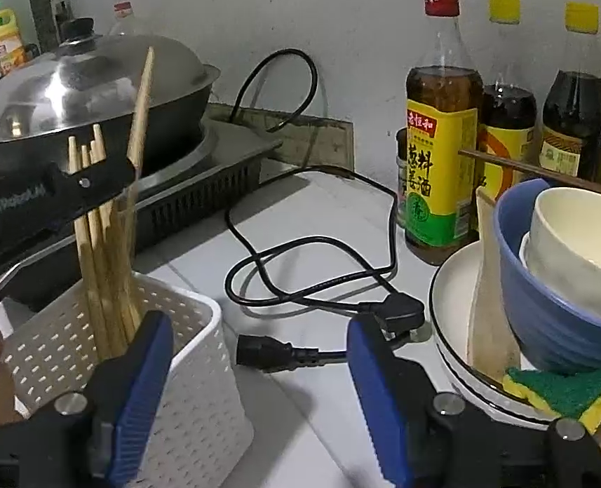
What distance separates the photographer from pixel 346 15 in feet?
1.56

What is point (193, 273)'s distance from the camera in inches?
17.13

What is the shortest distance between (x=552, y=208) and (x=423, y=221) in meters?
0.14

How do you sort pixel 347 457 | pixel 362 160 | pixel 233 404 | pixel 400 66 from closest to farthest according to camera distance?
pixel 233 404 < pixel 347 457 < pixel 400 66 < pixel 362 160

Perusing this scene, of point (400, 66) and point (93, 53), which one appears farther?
point (400, 66)

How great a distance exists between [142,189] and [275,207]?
0.582 ft

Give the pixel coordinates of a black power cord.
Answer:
[321, 292]

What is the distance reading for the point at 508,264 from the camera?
229 millimetres

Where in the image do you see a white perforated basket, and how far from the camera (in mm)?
(191,369), 190 mm

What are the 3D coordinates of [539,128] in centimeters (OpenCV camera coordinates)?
(23.0, -10.3, 35.3)

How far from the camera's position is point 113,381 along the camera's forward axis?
3.37 inches

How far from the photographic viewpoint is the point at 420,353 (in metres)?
0.32

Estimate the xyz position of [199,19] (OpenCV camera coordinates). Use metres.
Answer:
(-0.166, -0.381, 0.645)

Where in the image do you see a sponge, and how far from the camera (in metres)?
(574, 387), 0.190 metres

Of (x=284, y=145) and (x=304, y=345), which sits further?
(x=284, y=145)

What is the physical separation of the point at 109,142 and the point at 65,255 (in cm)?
11.7

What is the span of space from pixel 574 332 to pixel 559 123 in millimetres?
200

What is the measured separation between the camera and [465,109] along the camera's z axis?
326 mm

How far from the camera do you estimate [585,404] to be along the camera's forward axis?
167 millimetres

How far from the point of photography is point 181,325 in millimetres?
237
